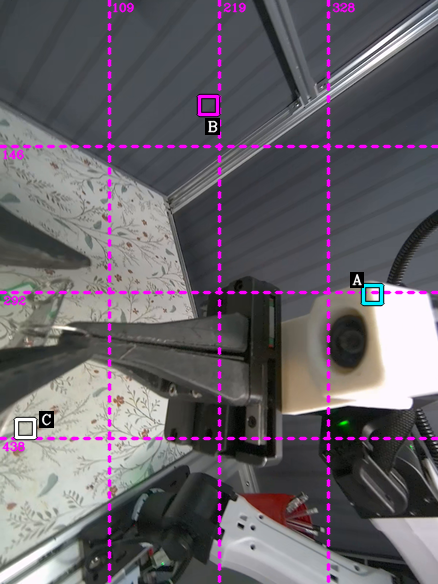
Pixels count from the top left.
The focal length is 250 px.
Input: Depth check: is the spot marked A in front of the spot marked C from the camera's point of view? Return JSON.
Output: {"estimate": true}
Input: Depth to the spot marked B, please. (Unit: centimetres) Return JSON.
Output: {"estimate_cm": 61.1}
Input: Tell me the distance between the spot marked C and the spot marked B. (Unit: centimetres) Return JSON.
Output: {"estimate_cm": 72.2}
